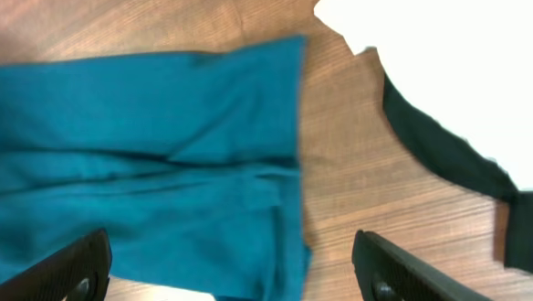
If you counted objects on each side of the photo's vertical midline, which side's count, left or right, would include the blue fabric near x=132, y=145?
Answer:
Left.
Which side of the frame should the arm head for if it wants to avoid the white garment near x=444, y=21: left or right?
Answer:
Left.
